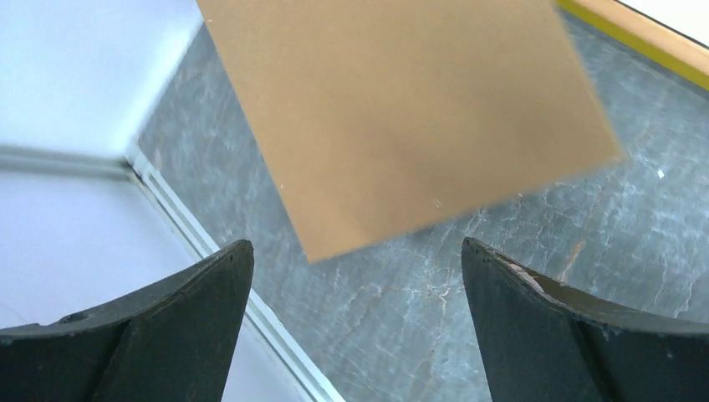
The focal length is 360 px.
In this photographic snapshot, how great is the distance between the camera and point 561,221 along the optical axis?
0.320 meters

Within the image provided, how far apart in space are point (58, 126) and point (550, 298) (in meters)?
0.627

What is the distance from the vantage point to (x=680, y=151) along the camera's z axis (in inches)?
11.31

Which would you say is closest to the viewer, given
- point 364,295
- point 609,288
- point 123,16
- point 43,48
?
point 609,288

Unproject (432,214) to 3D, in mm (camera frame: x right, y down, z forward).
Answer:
(49, 8, 243)

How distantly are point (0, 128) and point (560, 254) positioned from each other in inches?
25.80

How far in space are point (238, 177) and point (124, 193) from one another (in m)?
0.236

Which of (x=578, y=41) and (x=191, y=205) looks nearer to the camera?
(x=578, y=41)

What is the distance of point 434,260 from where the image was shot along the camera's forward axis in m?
0.365

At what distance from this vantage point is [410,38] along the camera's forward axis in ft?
0.742

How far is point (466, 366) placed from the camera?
349 mm

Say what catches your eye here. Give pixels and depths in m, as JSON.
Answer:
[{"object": "metal rail", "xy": [194, 230], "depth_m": 0.504}, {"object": "sheet", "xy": [400, 108], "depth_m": 0.241}]

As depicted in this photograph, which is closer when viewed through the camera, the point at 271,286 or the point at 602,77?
the point at 602,77

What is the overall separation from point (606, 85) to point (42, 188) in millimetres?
659

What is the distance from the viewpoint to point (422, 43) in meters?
0.223

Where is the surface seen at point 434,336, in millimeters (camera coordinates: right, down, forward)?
(75, 135, 362)

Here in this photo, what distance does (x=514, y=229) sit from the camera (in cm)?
33.6

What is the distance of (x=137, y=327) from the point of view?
0.071m
